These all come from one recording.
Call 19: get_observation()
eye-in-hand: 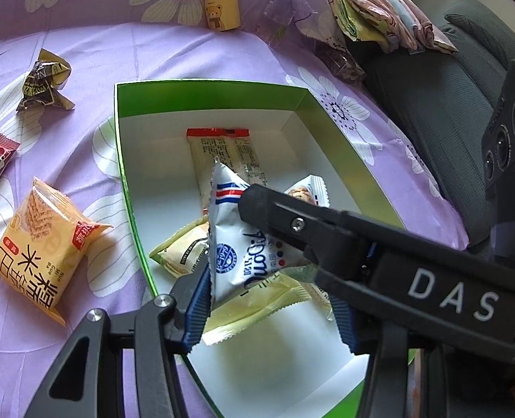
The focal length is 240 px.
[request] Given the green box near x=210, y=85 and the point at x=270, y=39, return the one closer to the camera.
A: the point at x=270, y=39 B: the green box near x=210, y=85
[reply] B
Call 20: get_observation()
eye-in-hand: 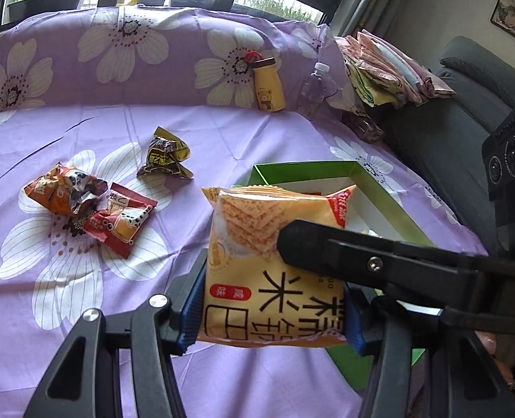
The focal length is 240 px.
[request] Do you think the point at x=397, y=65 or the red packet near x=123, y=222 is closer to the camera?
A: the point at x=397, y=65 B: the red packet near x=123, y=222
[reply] B
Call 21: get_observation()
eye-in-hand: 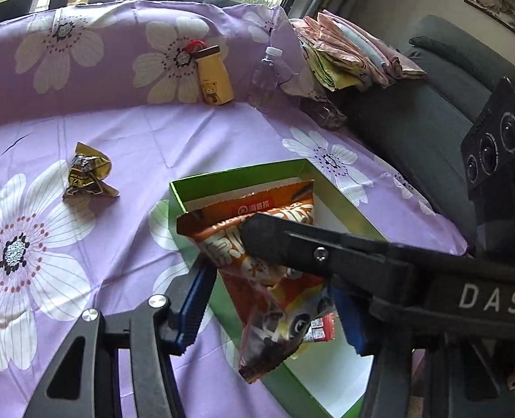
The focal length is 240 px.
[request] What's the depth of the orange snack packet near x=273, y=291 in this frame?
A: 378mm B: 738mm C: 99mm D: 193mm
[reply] C
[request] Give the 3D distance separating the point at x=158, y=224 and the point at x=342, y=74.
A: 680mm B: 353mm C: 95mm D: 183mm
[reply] A
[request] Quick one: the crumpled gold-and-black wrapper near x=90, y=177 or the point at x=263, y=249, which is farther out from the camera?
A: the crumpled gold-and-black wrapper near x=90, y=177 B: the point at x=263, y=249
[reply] A
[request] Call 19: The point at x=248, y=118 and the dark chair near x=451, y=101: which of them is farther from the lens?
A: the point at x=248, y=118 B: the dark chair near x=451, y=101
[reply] B
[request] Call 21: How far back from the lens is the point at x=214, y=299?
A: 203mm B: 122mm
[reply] A
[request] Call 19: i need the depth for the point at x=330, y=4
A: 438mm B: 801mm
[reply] A
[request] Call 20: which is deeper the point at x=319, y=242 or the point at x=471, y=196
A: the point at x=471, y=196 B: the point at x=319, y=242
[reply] A
